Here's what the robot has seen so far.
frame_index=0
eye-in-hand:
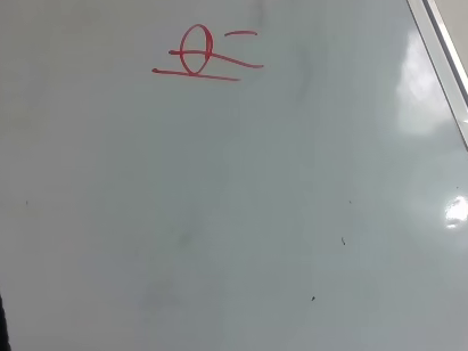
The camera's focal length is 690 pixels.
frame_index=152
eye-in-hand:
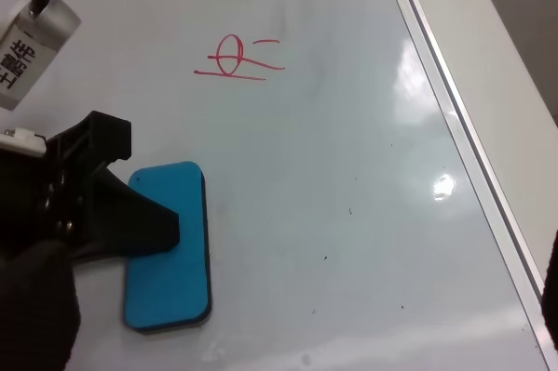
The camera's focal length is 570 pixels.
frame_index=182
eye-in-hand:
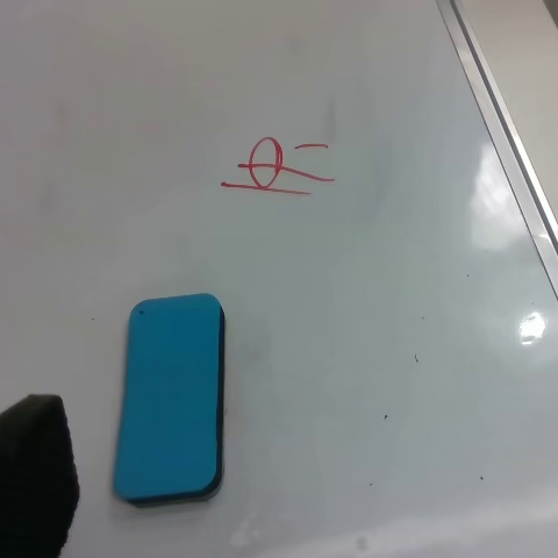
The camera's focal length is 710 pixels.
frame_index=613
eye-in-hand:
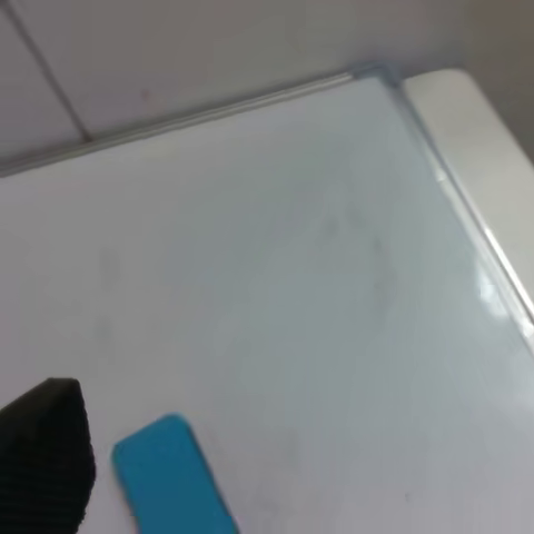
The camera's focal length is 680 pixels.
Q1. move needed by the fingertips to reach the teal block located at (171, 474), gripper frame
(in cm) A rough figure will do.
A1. 11 cm left; 21 cm down; 24 cm forward.

